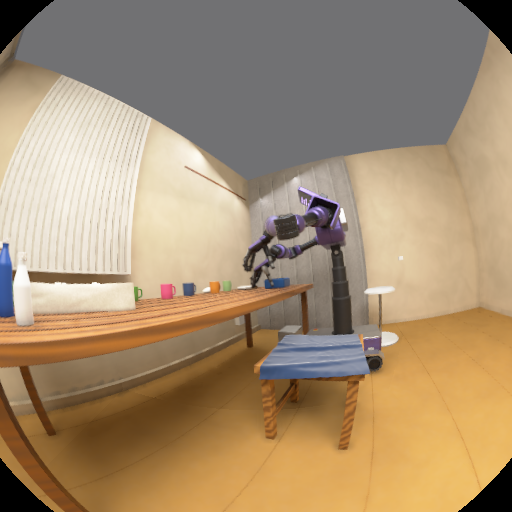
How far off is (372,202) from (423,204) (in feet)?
2.71

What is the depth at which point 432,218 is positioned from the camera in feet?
6.46

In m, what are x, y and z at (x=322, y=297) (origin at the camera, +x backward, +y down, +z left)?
(-2.599, 0.580, -0.929)

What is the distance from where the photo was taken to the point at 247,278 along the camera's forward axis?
9.942 feet

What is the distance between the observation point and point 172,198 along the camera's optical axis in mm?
1868

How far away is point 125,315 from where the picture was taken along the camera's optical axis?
53.1cm

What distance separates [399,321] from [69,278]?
358.5 centimetres

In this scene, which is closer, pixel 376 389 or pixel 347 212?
pixel 376 389

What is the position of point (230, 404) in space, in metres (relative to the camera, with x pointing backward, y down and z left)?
(-1.011, 0.960, 0.165)

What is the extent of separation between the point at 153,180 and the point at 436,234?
359.2 cm

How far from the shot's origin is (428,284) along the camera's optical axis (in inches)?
77.35

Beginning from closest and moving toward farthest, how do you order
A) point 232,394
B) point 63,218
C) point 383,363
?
point 63,218 → point 232,394 → point 383,363

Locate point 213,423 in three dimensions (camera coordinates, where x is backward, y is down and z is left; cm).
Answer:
(-80.4, 94.1, 23.9)

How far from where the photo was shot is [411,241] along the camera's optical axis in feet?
7.00

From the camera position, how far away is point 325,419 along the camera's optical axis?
0.76 meters

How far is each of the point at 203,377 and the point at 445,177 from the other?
13.214ft

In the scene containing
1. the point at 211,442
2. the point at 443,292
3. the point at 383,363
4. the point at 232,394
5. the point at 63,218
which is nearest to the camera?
the point at 211,442

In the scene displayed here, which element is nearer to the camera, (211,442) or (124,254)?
(211,442)

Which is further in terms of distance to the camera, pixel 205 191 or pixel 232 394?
pixel 205 191

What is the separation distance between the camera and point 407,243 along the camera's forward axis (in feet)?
7.09

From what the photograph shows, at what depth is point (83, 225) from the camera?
94.1cm

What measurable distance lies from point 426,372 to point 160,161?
3.01 meters

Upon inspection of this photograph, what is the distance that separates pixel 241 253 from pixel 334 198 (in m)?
1.60
